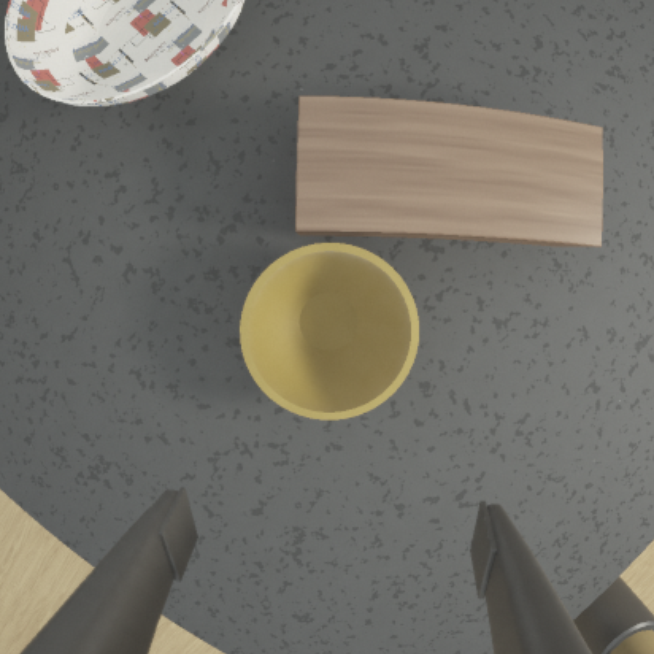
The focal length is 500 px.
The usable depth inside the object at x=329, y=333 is 5.3 cm.
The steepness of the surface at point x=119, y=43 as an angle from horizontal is 0 degrees.
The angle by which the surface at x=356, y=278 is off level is 55 degrees.
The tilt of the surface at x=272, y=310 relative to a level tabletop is 59 degrees.
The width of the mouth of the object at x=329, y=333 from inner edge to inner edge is 9.4 cm.
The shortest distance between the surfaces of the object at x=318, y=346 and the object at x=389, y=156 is 0.6 cm.
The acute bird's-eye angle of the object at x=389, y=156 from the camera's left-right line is 0 degrees.
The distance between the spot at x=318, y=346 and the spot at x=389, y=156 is 13.9 cm.
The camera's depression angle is 82 degrees.
